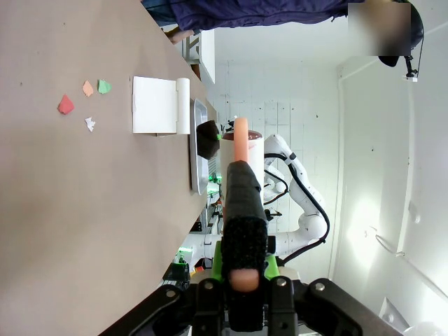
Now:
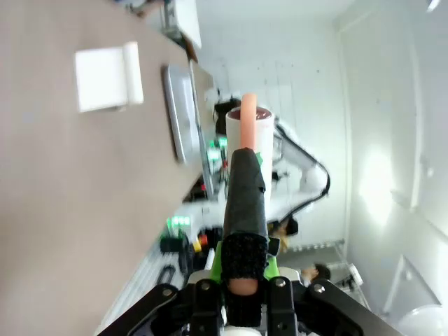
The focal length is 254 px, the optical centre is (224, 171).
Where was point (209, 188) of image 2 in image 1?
[204, 222]
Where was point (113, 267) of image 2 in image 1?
[141, 282]
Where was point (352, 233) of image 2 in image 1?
[338, 277]
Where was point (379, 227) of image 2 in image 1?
[365, 271]
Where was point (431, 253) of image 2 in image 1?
[415, 296]
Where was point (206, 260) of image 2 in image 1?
hidden
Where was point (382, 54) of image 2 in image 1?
[381, 105]
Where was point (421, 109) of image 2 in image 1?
[413, 159]
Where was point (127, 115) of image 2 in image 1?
[162, 142]
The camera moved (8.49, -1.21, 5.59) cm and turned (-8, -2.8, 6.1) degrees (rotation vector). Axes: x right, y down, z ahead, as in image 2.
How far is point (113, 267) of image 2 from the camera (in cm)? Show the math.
In image 1: (141, 282)
Lens distortion: too large to triangulate
Estimated depth: about 40.7 cm
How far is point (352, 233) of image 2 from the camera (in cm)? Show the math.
In image 1: (338, 277)
Lens distortion: too large to triangulate
Estimated depth: about 365.6 cm
